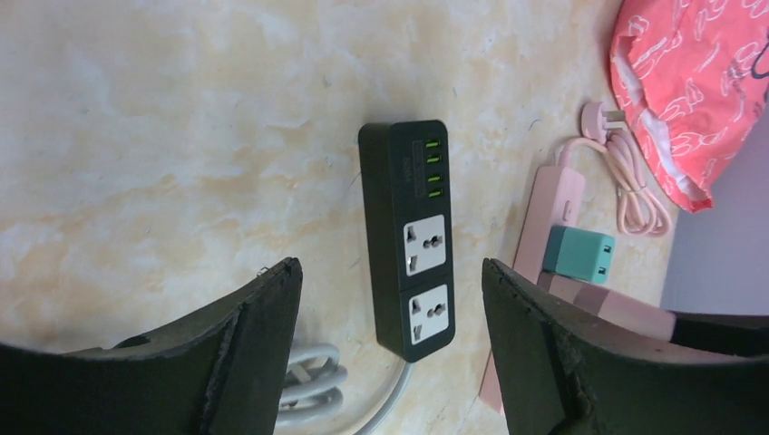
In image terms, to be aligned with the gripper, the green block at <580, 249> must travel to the left.
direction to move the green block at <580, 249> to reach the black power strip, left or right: left
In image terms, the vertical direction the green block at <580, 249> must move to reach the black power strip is up.
